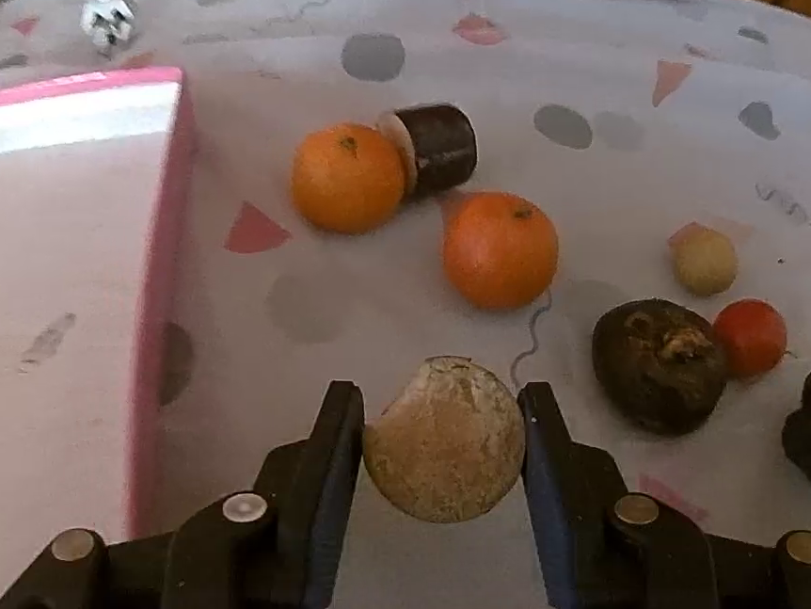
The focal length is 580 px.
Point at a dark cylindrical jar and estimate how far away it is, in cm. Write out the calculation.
Pixel: (437, 147)
Endpoints: (418, 107), (448, 188)
Span in the image = √((448 − 418)² + (188 − 107)²) = 86 px
Real span ≈ 3.3 cm
Depth = focal length × real span / span in the image = 580 × 3.3 / 86 = 22.3 cm
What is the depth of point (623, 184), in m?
0.26
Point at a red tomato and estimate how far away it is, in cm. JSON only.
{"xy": [750, 338], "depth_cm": 18.2}
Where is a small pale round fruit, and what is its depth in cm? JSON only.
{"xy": [706, 260], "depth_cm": 21.1}
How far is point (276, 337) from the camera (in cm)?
17.5
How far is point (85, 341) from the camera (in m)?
0.16
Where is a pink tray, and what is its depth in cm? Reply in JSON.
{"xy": [165, 248], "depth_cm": 17.3}
